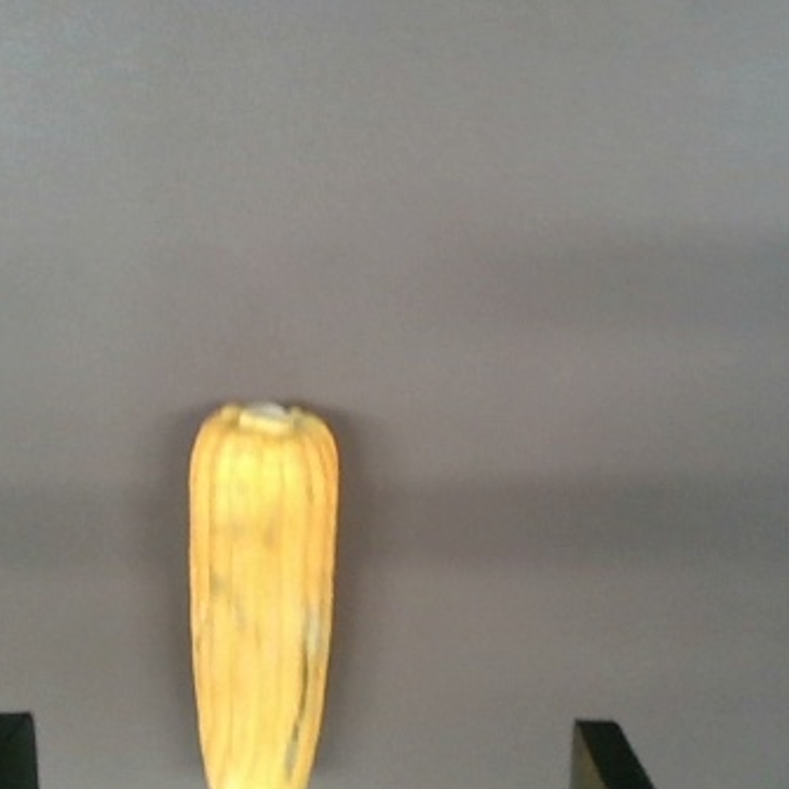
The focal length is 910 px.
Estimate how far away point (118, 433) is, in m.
0.33
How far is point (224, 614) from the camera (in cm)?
30.1
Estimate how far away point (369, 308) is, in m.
0.32
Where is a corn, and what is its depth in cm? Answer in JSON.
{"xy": [264, 470], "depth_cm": 28.8}
